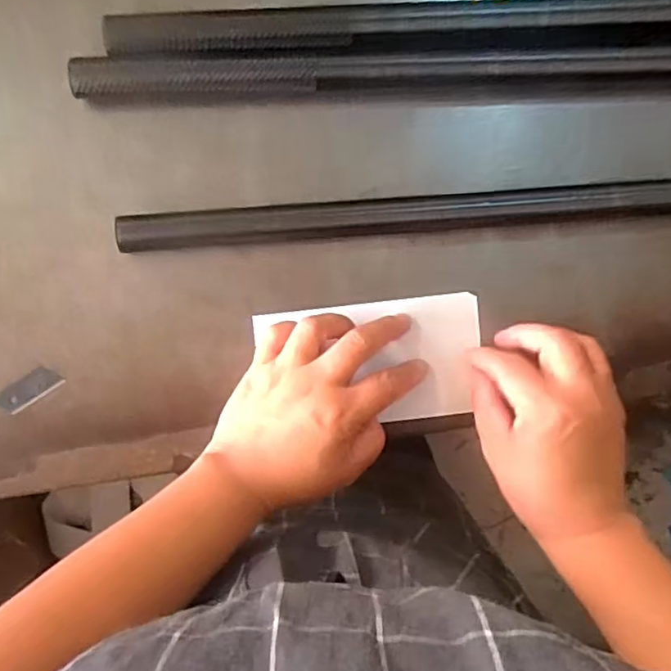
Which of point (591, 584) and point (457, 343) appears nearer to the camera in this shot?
point (591, 584)

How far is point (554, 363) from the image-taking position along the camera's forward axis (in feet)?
1.22

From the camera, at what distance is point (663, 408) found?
4.073ft

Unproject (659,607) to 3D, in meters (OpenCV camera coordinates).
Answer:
(0.167, 0.142, 0.332)

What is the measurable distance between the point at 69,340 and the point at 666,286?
1.323 feet

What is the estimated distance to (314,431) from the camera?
367 millimetres

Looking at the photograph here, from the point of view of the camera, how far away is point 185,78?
0.39 meters

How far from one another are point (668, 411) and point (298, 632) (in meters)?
1.22

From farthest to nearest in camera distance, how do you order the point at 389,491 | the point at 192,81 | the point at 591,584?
the point at 389,491 → the point at 192,81 → the point at 591,584

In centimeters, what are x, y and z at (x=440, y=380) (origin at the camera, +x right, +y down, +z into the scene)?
(6.9, 3.1, 42.7)

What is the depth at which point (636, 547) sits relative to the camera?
351 mm

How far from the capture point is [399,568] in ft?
1.17

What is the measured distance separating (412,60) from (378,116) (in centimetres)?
3.7

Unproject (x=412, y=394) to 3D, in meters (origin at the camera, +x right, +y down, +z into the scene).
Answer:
(0.050, 0.040, 0.423)

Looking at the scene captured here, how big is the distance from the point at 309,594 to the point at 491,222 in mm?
280

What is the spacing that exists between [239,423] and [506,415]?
163 millimetres

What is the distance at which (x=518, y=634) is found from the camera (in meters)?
0.22

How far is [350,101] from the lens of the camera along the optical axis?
0.40 m

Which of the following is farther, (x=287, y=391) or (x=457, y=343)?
(x=457, y=343)

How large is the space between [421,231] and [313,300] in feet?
0.28

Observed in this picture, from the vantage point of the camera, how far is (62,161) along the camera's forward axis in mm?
393

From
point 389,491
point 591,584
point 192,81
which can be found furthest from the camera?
point 389,491
